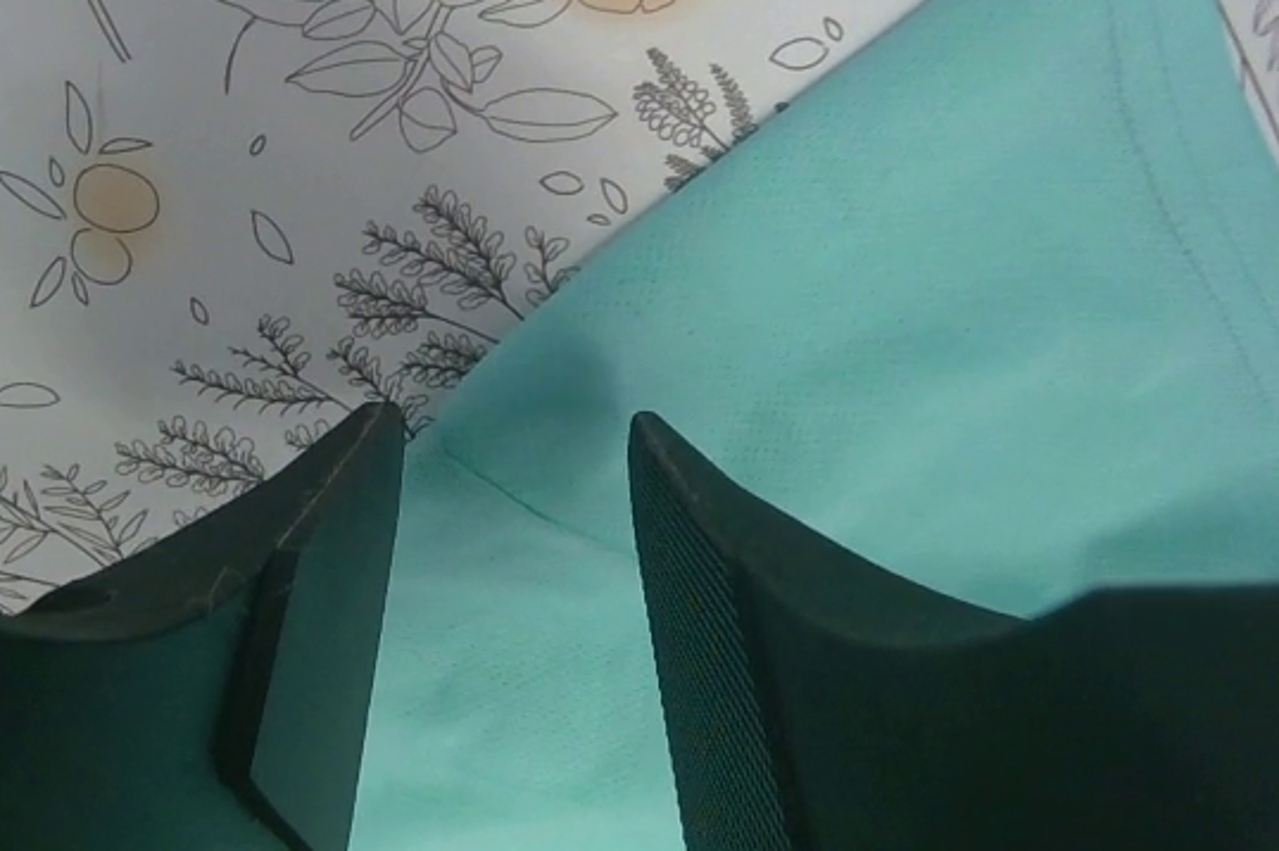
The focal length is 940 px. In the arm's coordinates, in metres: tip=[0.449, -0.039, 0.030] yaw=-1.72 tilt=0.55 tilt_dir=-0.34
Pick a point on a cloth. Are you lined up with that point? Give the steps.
Cloth: at (971, 310)
Spot straight below the gripper: (500, 398)
Gap right in the image ≈ 0.084 m
Gap up in the image ≈ 0.014 m
Image right, in the arm's axes = (cos(yaw), sin(yaw)) = (cos(-1.72), sin(-1.72)) = (-0.149, -0.989)
Image up, in the arm's axes = (-sin(yaw), cos(yaw)) = (0.989, -0.149)
Move = gap right × image right + gap up × image up = 0.084 × (-0.149, -0.989) + 0.014 × (0.989, -0.149) = (0.001, -0.085) m
New position = tip + move = (0.449, -0.039) + (0.001, -0.085) = (0.450, -0.124) m
Distance to move = √(0.001² + (-0.085)²) = 0.085 m
Lined up (within 0.02 m)? 0.085 ≥ 0.02, so no
